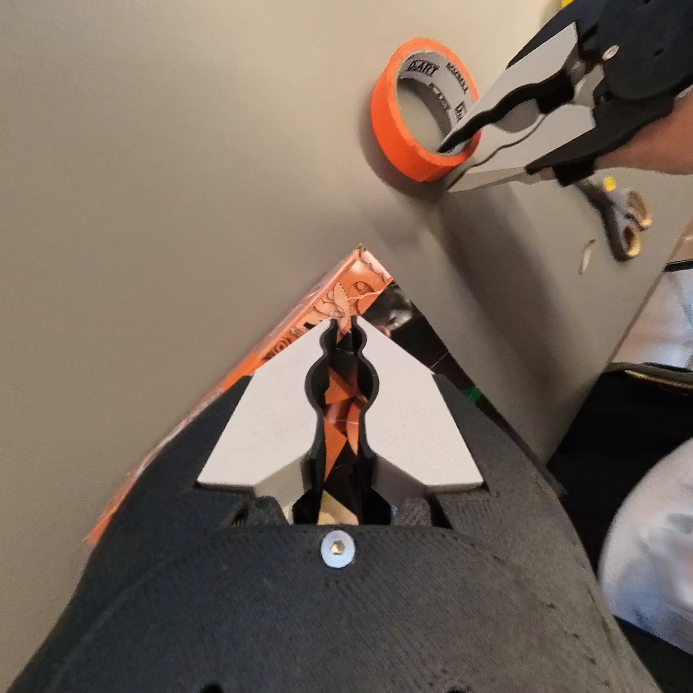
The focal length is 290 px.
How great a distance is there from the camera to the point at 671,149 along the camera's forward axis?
0.198 m

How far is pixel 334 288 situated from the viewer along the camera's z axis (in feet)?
0.522

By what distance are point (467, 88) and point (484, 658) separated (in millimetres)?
346

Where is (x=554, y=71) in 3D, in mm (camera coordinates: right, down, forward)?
(141, -187, 198)

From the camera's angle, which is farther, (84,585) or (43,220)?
(43,220)

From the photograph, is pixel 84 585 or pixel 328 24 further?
pixel 328 24

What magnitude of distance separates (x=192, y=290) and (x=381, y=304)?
124 mm

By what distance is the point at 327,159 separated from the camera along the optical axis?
0.224 metres

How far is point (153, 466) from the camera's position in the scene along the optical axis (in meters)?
0.068

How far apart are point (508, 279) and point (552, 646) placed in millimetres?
316

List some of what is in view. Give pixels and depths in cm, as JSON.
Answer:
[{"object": "small scrap", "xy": [585, 255], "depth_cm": 34.7}, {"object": "grey table", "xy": [150, 150], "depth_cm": 18.1}, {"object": "orange tape roll", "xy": [393, 123], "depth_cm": 21.8}]

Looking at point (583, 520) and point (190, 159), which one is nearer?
point (190, 159)

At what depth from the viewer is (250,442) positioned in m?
0.074

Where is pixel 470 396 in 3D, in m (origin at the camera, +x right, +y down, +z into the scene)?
(0.086, 0.035, 0.201)

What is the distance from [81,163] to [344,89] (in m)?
0.189

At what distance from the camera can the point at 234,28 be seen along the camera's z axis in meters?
0.197

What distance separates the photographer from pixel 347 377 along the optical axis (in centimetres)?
16.0

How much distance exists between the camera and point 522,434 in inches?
12.35
